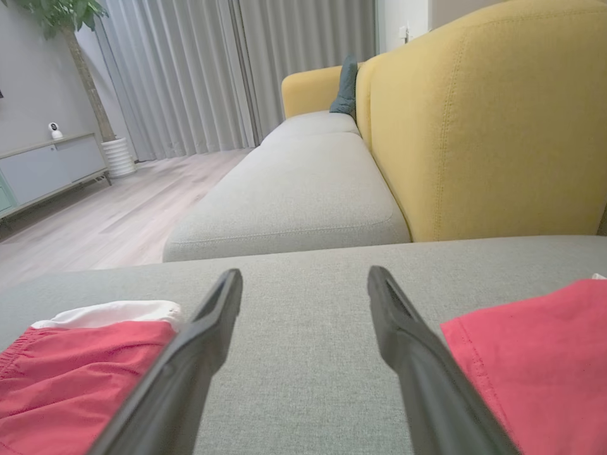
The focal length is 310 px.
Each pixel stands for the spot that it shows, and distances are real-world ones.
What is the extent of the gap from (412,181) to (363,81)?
1.323 meters

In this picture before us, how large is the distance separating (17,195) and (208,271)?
2.456 meters

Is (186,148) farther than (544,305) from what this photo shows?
Yes

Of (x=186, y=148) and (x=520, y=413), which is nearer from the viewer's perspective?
(x=520, y=413)

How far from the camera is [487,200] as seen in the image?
1.734 feet

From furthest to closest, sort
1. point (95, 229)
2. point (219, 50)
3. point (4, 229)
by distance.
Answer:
point (219, 50) → point (4, 229) → point (95, 229)

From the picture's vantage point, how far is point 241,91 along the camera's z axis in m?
3.605

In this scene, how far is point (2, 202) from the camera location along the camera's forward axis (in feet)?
6.496

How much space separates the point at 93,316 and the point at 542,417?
370 millimetres

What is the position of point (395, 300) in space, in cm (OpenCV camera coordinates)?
(2.7, 2.2, 9.2)

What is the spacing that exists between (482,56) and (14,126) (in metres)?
3.291

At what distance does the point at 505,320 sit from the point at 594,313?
2.32 inches

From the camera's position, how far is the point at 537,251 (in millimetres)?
405

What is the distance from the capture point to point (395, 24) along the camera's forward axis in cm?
234.5

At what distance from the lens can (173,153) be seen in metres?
3.995

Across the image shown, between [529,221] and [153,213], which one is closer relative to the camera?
[529,221]

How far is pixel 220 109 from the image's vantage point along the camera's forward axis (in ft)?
12.254

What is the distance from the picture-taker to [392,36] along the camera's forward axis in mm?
2506

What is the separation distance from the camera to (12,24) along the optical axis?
2.508 meters

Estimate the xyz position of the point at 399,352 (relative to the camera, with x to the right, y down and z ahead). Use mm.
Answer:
(25, 33, 79)

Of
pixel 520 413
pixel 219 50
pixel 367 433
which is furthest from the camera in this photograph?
pixel 219 50

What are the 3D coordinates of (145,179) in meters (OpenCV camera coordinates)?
(-1.528, -0.467, 3.039)

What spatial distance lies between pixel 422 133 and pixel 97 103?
355.9 centimetres
